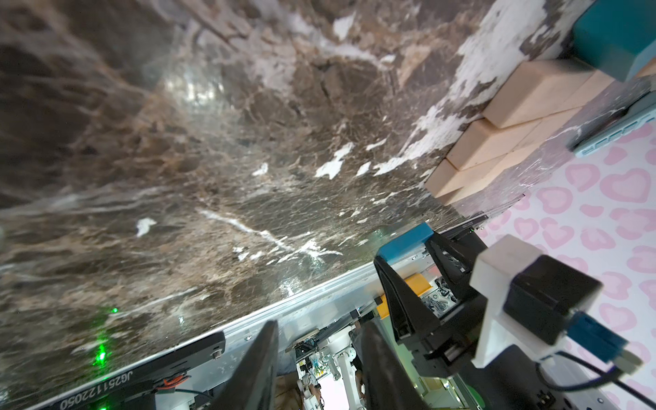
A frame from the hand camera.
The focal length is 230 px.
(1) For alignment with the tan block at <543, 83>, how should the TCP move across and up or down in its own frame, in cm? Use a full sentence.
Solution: Aligning the claw with the tan block at <543, 83> in the gripper's frame takes 11.4cm right and 8.7cm up.
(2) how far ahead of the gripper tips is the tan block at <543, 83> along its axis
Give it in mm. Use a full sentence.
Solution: Depth-wise, along the approach, the tan block at <543, 83> lies in front of the fingers by 69mm.
